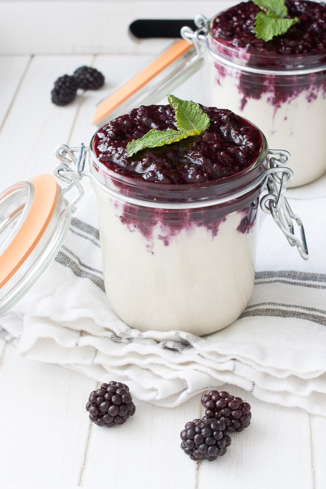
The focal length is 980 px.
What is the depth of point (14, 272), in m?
0.453
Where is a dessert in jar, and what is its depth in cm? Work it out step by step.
Position in the image: (179, 218)
Edge pixels: (173, 108), (177, 327)
Apparent size = √((177 - 173)² + (327 - 108)²) = 219 px
Physical size ≈ 10.1 cm
Distance = focal length · physical size / apparent size = 980 · 10.1 / 219 = 45.2 cm
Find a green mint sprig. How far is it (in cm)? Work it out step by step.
Position in the image: (183, 124)
Edge pixels: (128, 153), (201, 110)
Apparent size = √((201 - 128)² + (153 - 110)²) = 85 px
Physical size ≈ 4.0 cm
Distance = focal length · physical size / apparent size = 980 · 4.0 / 85 = 46.1 cm
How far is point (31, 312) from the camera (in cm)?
48.8
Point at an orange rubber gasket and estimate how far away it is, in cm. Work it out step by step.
Position in the image: (141, 79)
Edge pixels: (93, 120), (187, 42)
Apparent size = √((187 - 93)² + (120 - 42)²) = 122 px
Physical size ≈ 7.5 cm
Distance = focal length · physical size / apparent size = 980 · 7.5 / 122 = 60.2 cm
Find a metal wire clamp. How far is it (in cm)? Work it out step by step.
Position in the image: (282, 203)
Edge pixels: (269, 149), (303, 259)
Apparent size = √((303 - 269)² + (259 - 149)²) = 115 px
Physical size ≈ 5.5 cm
Distance = focal length · physical size / apparent size = 980 · 5.5 / 115 = 46.9 cm
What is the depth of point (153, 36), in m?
0.809
